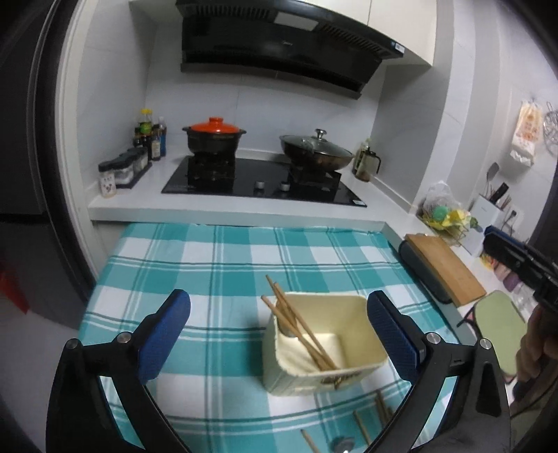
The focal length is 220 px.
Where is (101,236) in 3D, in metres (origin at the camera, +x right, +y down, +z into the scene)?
(-0.587, 0.019, 0.545)

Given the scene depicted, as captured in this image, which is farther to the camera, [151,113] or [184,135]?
[184,135]

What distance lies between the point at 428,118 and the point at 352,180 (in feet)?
1.709

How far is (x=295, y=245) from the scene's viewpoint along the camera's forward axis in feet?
1.964

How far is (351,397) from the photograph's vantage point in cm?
27.0

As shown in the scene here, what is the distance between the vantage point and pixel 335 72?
2.501 ft

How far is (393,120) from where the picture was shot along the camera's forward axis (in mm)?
897

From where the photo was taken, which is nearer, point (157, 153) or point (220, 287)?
point (220, 287)

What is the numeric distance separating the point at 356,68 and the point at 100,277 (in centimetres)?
120.8

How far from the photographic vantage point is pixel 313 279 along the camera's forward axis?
1.640 ft

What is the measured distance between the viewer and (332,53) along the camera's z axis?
2.207 ft

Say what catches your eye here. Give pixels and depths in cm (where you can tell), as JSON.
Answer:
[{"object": "wooden board", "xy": [443, 265], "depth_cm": 50.6}, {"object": "teal checked cloth", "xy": [209, 265], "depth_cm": 48.1}, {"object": "black hob", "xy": [261, 181]}, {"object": "cream rectangular container", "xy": [362, 334], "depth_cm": 30.7}, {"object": "green mat", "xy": [498, 331]}, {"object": "orange-lidded pot", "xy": [213, 137], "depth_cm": 67.5}]

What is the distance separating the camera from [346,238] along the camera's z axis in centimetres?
67.5

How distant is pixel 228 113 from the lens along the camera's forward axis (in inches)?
36.40

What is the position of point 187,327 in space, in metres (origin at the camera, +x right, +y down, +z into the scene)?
(-0.161, 0.174, 0.338)

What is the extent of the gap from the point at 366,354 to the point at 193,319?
309 millimetres

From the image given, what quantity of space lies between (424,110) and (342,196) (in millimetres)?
584

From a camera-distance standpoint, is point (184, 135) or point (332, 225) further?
point (184, 135)
